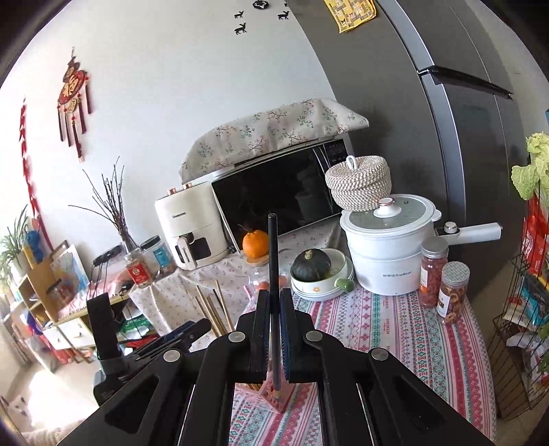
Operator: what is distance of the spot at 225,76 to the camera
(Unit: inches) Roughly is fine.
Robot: 29
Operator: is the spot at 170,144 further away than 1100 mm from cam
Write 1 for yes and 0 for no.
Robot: 0
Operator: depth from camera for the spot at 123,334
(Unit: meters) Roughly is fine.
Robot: 0.77
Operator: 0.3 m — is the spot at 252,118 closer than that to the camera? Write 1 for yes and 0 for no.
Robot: 0
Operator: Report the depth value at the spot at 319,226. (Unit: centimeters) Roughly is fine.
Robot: 74
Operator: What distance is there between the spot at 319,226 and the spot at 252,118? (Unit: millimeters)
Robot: 423
